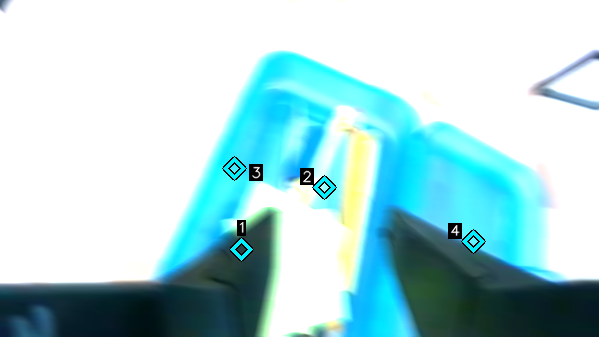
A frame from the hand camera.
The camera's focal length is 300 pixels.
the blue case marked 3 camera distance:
24 centimeters
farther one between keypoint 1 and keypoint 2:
keypoint 2
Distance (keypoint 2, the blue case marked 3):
7 centimeters
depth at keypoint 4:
27 centimeters
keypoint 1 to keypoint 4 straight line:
26 centimeters
